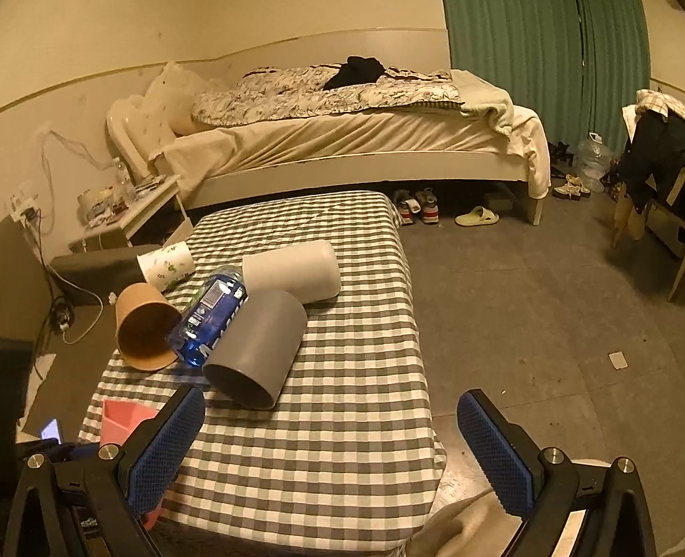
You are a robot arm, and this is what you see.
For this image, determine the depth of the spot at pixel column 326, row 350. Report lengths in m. 0.304 m
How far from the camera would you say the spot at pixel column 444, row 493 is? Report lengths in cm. 55.6 cm
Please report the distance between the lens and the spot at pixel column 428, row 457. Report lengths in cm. 20.4 cm
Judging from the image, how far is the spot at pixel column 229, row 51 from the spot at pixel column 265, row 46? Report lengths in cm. 33.7 cm
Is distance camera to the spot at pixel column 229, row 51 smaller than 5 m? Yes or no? yes
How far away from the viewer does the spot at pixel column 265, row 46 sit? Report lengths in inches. 80.8 in
